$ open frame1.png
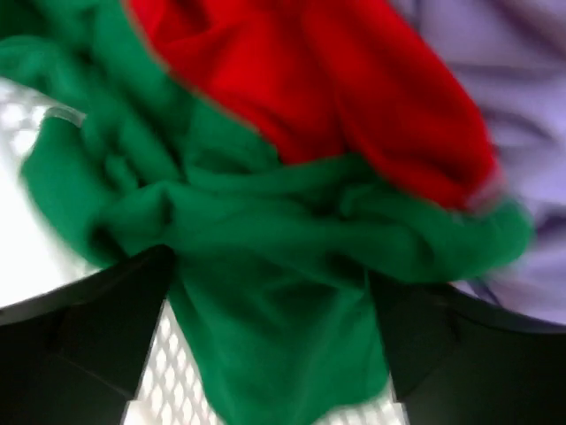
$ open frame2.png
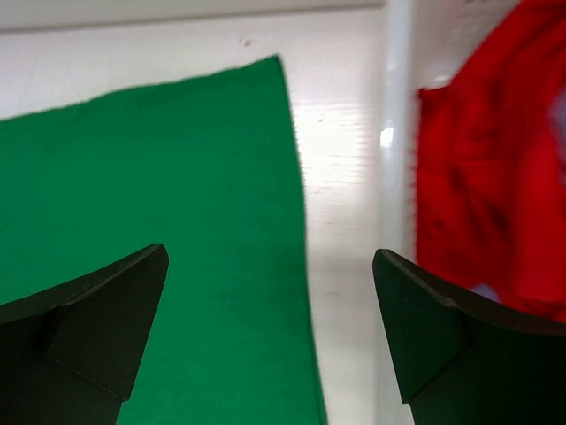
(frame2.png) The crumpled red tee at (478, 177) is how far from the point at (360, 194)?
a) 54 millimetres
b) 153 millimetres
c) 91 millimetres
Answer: c) 91 millimetres
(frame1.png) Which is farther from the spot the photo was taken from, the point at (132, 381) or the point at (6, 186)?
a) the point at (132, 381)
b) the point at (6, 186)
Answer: b) the point at (6, 186)
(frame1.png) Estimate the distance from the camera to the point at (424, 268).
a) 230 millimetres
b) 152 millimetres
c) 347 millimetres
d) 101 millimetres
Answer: d) 101 millimetres
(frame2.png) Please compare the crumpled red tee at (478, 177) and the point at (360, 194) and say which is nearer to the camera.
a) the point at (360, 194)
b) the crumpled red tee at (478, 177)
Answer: b) the crumpled red tee at (478, 177)
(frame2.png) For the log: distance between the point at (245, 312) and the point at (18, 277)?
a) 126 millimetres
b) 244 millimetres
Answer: b) 244 millimetres
